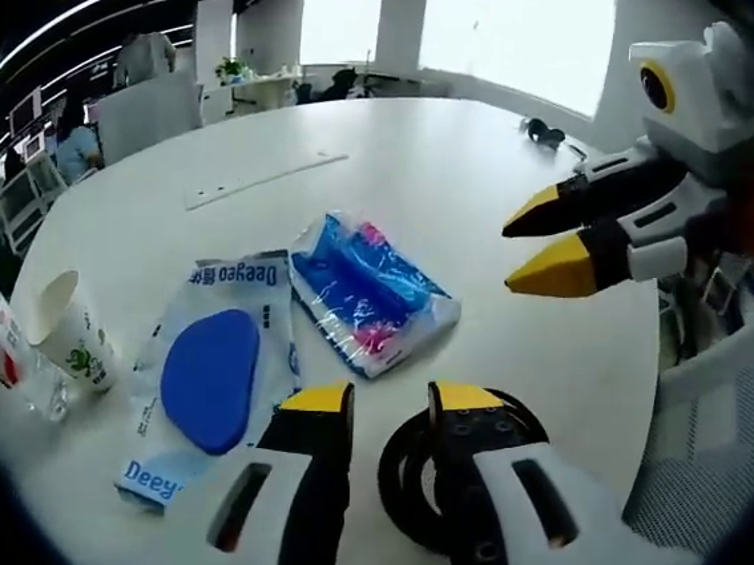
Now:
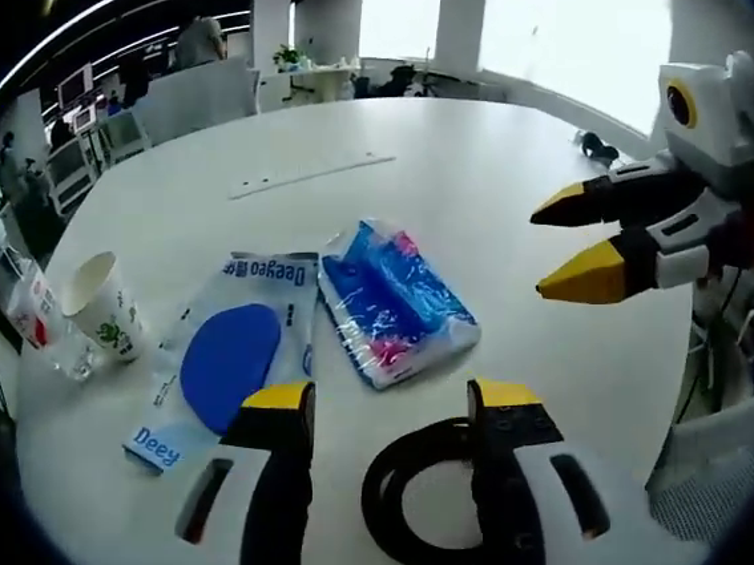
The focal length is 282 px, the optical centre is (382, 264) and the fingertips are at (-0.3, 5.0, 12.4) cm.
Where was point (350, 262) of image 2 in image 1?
[319, 257]
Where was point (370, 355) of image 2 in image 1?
[356, 345]
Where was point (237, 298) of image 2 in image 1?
[208, 306]
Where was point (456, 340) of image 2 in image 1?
[439, 319]
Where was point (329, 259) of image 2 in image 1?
[298, 256]
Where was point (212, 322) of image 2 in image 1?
[185, 335]
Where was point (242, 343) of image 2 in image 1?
[221, 352]
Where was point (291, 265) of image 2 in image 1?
[262, 265]
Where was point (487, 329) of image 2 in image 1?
[465, 305]
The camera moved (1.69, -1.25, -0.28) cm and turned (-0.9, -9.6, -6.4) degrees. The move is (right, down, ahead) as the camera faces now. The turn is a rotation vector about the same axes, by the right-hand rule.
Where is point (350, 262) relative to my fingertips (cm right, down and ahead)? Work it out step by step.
In image 1: (319, 257)
Lens distortion: small
Without the rotation = (319, 257) rotated by (0.9, 9.6, 6.4) degrees = (369, 249)
Disparity in x = 369 - 350 = 19 px
Pixels from centre = 369 - 382 = -13 px
Depth = (focal length * move right - pixels from centre * move ahead) / disparity = (282 * 1.69 - (-13) * (-0.28)) / 19 = (476.58 - 3.64) / 19 = 472.94 / 19 = 24.9 cm
Right of the camera = (x - centre x) * depth / focal length = (350 - 382) * 24.9 / 282 = -2.8 cm
Down from the camera = (y - centre y) * depth / focal length = (262 - 264) * 24.9 / 282 = -0.2 cm
Offset = (right, down, depth) - fingertips = (-2.8, -0.2, 24.9) - (-0.3, 5.0, 12.4) = (-2.5, -5.2, 12.5) cm
Is that point where the fingertips would close? no
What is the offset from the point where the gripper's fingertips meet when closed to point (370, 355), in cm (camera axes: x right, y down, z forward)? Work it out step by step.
In image 1: (356, 345)
Lens distortion: small
Without the rotation = (356, 345) rotated by (0.9, 9.6, 6.4) degrees = (395, 339)
Disparity in x = 395 - 370 = 25 px
Pixels from centre = 395 - 382 = 13 px
Depth = (focal length * move right - pixels from centre * move ahead) / disparity = (282 * 1.69 - 13 * (-0.28)) / 25 = (476.58 - (-3.64)) / 25 = 480.22 / 25 = 19.2 cm
Right of the camera: about -0.8 cm
Down from the camera: about 6.4 cm
Offset = (right, down, depth) - fingertips = (-0.8, 6.4, 19.2) - (-0.3, 5.0, 12.4) = (-0.5, 1.4, 6.8) cm
Is that point where the fingertips would close? no
